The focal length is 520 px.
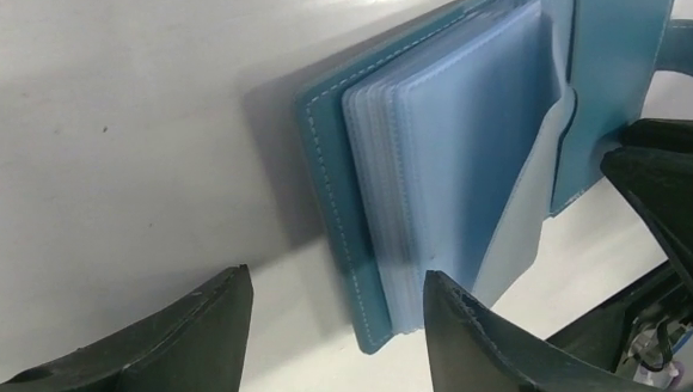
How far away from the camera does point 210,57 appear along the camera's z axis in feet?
0.386

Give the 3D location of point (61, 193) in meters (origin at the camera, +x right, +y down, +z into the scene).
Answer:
(-0.062, -0.001, 0.114)

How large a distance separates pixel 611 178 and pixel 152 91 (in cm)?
17.4

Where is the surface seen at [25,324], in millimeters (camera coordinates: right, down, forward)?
(-77, 31, 123)

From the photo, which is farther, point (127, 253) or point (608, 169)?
point (608, 169)

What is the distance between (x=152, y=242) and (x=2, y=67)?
51 mm

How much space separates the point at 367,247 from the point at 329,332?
44 millimetres

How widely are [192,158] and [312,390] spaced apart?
111 mm

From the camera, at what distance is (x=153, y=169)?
12.2 cm

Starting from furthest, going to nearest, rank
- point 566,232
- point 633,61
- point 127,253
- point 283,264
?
1. point 566,232
2. point 633,61
3. point 283,264
4. point 127,253

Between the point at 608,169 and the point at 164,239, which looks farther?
the point at 608,169

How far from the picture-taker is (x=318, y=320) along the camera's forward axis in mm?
179

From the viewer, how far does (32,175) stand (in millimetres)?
109

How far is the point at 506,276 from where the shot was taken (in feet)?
0.660

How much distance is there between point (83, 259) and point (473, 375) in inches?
3.69

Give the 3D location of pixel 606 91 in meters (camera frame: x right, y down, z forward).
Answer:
(0.098, -0.039, 0.195)

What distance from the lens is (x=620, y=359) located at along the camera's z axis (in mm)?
368

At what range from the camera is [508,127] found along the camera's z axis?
15.9 cm

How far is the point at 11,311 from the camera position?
0.392 feet

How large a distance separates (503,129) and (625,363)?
0.309 meters

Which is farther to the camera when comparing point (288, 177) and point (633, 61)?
point (633, 61)

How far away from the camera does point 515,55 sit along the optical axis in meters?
0.148

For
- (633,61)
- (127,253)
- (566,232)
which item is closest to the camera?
(127,253)
